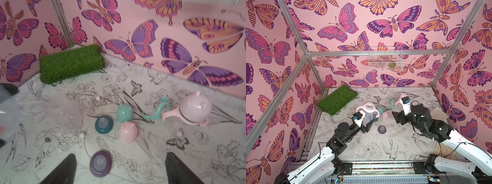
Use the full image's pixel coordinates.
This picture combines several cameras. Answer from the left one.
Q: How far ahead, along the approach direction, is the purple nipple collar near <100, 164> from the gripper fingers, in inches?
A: 5.9
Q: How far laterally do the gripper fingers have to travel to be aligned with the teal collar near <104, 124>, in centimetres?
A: left by 6.3
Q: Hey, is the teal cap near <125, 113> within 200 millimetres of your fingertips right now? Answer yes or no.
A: No.
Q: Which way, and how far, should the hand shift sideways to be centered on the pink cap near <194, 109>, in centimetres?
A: right by 18.2
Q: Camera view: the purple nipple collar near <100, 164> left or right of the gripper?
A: left
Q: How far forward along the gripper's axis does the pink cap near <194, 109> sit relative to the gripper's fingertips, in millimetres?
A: 173
